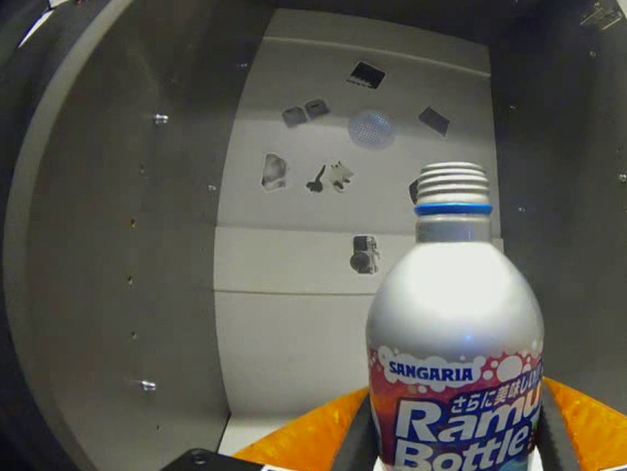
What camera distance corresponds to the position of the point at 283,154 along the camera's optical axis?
1.353ft

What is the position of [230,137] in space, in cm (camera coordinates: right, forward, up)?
(-10.9, 41.0, 12.8)

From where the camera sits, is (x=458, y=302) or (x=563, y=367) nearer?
(x=458, y=302)

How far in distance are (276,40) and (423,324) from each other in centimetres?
49.1

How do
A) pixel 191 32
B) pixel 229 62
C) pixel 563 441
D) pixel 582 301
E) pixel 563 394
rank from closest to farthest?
pixel 563 441 → pixel 563 394 → pixel 191 32 → pixel 582 301 → pixel 229 62

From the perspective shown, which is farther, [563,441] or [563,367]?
[563,367]

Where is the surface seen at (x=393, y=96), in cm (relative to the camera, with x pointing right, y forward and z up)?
(9.5, 43.5, 21.2)

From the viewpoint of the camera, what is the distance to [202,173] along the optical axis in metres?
0.314

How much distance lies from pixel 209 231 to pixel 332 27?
1.210ft

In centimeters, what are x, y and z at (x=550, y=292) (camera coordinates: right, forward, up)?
(24.5, 30.7, -7.3)

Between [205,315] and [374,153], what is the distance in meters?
0.286

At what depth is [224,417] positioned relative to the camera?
33.5 centimetres

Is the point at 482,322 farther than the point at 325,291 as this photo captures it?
No

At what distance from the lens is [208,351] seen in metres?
0.326

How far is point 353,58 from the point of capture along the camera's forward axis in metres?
0.441

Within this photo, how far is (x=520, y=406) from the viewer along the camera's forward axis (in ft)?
0.276

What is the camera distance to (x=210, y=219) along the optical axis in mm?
360

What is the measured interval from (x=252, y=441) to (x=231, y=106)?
40.2 centimetres

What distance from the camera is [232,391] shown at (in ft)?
1.207

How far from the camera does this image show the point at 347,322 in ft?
1.249

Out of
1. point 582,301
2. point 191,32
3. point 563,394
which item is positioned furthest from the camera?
point 582,301

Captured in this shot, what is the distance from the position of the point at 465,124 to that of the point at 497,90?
0.087 metres

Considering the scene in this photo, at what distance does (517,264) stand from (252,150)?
35.8 centimetres
